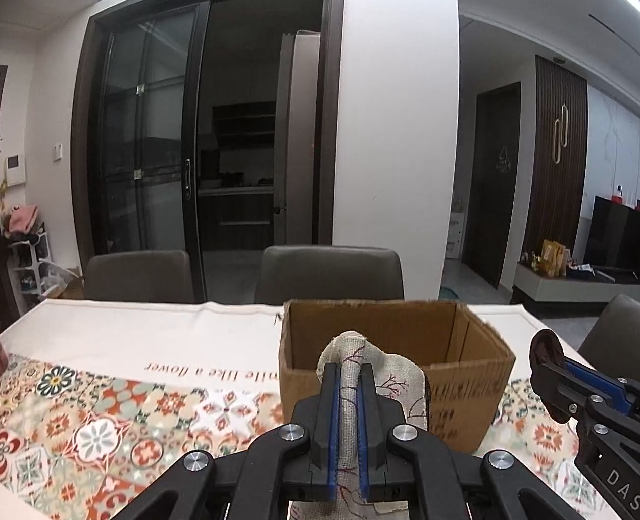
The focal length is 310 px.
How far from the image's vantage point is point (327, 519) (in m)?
0.07

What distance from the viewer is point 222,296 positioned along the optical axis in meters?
2.42

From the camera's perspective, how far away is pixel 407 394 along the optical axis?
0.415ft

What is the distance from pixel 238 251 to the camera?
3471 millimetres

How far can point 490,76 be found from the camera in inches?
103.44

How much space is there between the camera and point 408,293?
1603 mm

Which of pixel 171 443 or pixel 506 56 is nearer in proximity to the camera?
pixel 171 443

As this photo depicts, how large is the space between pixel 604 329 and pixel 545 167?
2214 mm

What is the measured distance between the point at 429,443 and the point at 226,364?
19.11 inches

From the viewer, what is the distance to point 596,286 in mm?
1950

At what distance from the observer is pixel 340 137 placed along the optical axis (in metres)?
1.38

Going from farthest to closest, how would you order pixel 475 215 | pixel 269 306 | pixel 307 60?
pixel 475 215 → pixel 307 60 → pixel 269 306

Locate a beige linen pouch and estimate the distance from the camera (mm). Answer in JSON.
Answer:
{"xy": [406, 378], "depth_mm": 132}

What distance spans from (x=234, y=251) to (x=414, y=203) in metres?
2.48

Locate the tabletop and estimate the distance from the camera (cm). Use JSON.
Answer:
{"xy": [149, 324], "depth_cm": 61.1}

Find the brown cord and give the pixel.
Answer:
(545, 350)

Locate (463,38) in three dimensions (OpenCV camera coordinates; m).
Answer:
(1.447, -2.468, 2.460)

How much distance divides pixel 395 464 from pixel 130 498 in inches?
14.09

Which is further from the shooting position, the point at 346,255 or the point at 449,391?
the point at 346,255

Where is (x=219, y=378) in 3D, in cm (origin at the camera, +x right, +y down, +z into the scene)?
(-16.4, 18.6, 45.5)
